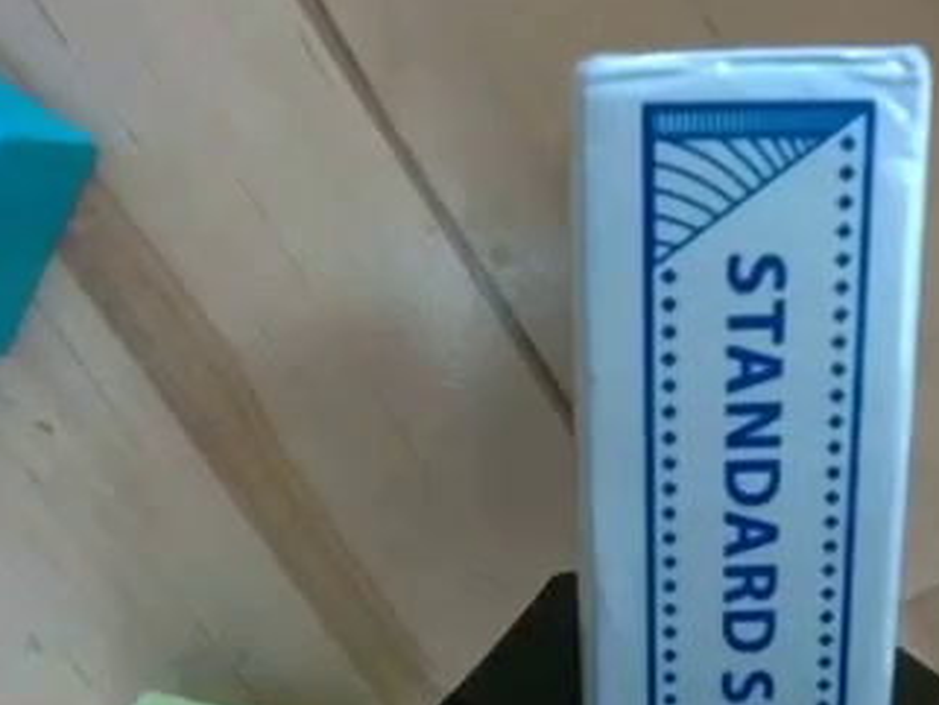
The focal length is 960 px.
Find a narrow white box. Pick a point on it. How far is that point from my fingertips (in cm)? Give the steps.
Where the fingertips would meet: at (695, 628), depth ≈ 10.9 cm
Narrow white box: at (753, 147), depth ≈ 5.2 cm
Forward = object depth - fingertip depth = 5.2 - 10.9 = -5.7 cm
Right of the fingertips ≈ -0.2 cm
Down from the fingertips ≈ -3.6 cm
Straight-line distance = sqrt(forward^2 + right^2 + down^2) = sqrt((-5.7)^2 + (-0.2)^2 + (-3.6)^2) = 6.7 cm
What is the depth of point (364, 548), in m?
0.129
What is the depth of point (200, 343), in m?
0.122
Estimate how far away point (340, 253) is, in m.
0.118
